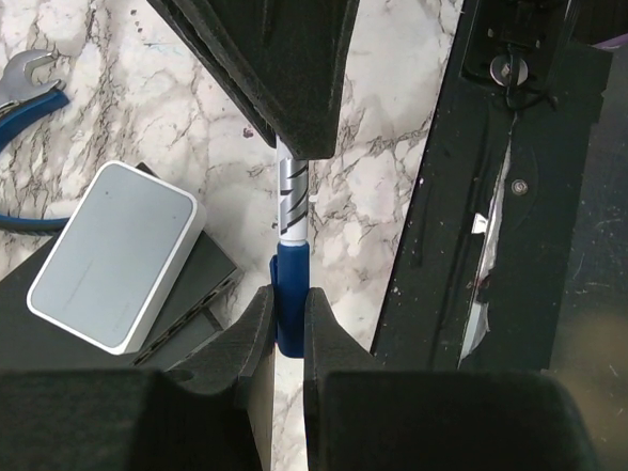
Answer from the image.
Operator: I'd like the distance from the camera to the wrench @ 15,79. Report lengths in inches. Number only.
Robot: 13.6
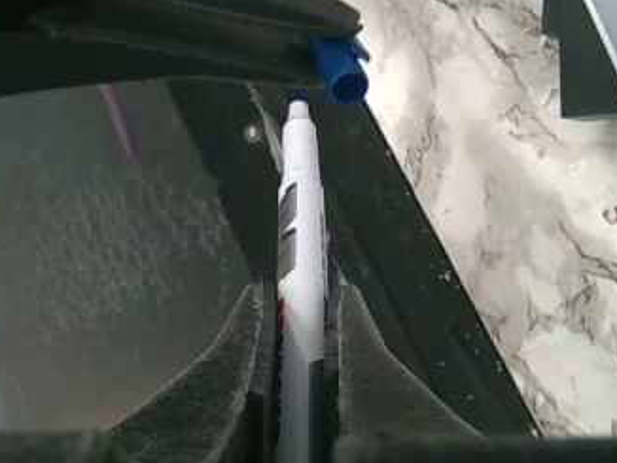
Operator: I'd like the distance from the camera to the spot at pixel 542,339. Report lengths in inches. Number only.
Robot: 13.9
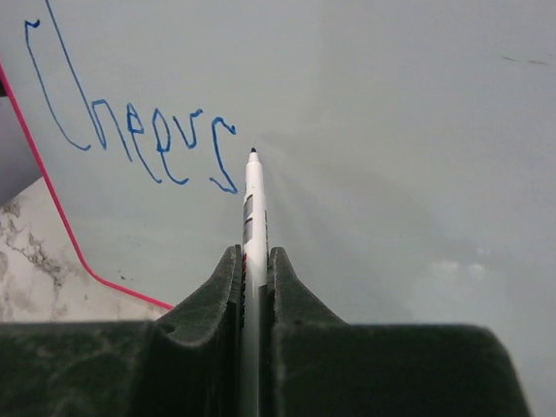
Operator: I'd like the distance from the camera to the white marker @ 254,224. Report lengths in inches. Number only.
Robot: 5.9
